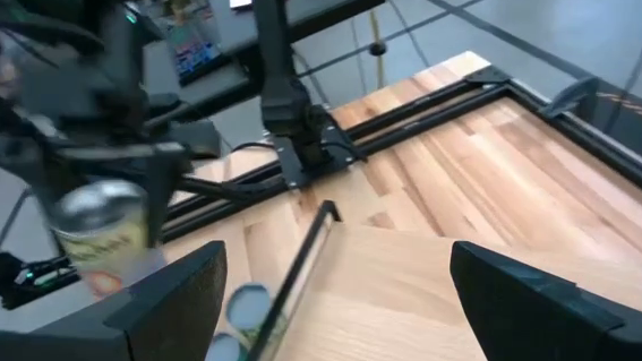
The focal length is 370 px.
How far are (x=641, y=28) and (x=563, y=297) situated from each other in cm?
271.0

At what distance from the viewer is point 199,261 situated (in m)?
0.09

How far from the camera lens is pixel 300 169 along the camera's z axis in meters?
0.67

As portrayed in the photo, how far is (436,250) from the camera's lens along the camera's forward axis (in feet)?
1.09

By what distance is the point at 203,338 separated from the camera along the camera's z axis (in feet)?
0.28

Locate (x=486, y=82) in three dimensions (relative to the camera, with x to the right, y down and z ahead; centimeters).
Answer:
(30.3, -18.1, 68.5)

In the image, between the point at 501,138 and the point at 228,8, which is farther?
the point at 228,8

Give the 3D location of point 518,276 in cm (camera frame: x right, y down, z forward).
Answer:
(4.3, 2.1, 8.0)

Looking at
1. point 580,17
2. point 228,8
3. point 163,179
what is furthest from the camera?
point 580,17

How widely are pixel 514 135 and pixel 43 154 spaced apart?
62.6cm

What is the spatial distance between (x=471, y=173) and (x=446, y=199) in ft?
0.21

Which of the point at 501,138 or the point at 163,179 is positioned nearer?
the point at 163,179

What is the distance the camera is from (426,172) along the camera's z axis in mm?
605

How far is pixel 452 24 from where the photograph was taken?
2666 millimetres

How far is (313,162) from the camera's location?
65.3cm

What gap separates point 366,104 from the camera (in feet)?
2.55

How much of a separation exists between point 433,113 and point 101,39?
0.55m

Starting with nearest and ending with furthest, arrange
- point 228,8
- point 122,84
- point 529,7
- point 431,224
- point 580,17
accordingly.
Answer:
point 122,84 < point 431,224 < point 228,8 < point 580,17 < point 529,7

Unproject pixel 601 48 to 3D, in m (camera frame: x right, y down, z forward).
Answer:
(1.506, -0.710, 2.018)

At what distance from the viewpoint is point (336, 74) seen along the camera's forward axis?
261.6cm

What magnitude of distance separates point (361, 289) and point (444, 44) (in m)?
2.52

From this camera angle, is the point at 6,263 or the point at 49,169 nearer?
the point at 49,169

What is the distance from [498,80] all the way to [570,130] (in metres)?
0.16
